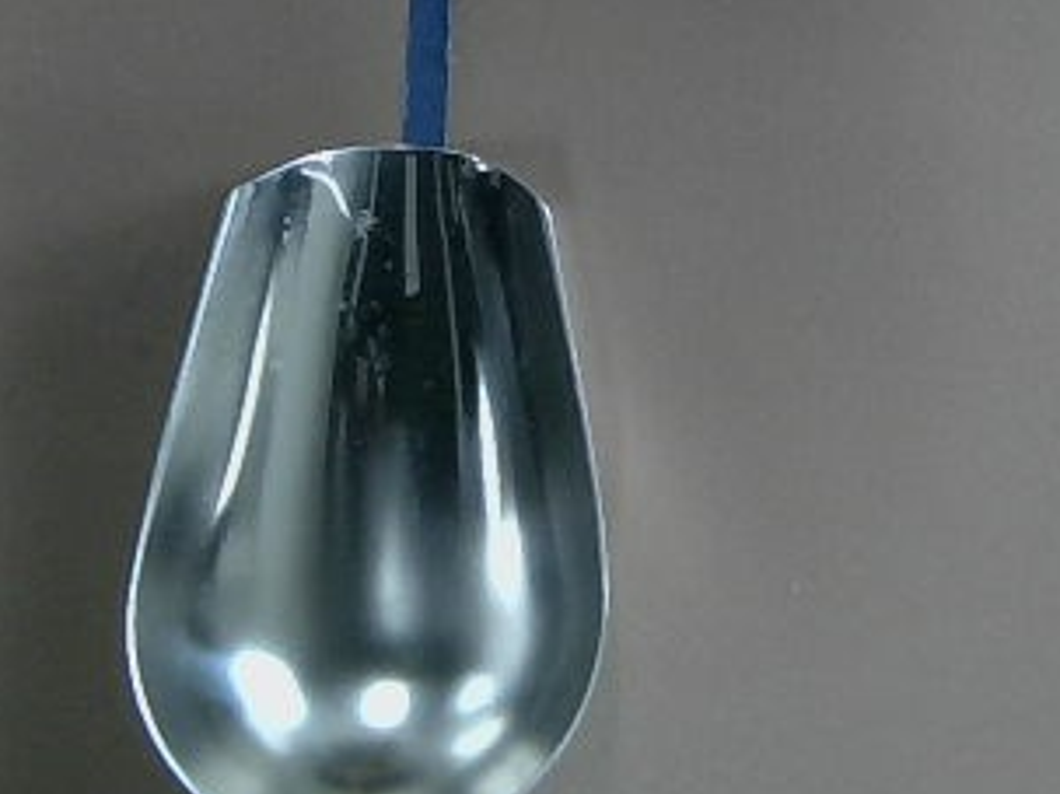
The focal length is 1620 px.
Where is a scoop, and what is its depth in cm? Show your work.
Pixel: (372, 564)
Edges: (137, 553), (600, 645)
Span in the image = √((600 - 137)² + (645 - 553)²) = 472 px
Actual span ≈ 9.8 cm
Distance = focal length · actual span / span in the image = 1620 · 9.8 / 472 = 33.6 cm
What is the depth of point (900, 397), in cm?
37.1
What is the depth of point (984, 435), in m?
0.371
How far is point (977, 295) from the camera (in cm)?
37.2
